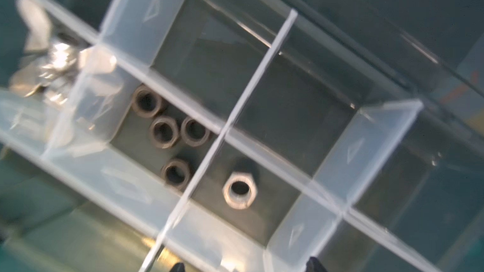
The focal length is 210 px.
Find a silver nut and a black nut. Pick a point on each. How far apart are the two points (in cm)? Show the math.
Silver nut: at (240, 191), depth ≈ 16.0 cm
Black nut: at (149, 104), depth ≈ 15.6 cm
Gap in the image plane ≈ 8.9 cm
Depth gap = 16.0 - 15.6 = 0.4 cm
Straight-line distance = √(gap in the image plane² + depth gap²) = √(8.9² + 0.4²) = 8.9 cm
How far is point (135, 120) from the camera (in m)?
0.160
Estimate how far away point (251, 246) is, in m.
0.162
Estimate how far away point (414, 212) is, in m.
0.165
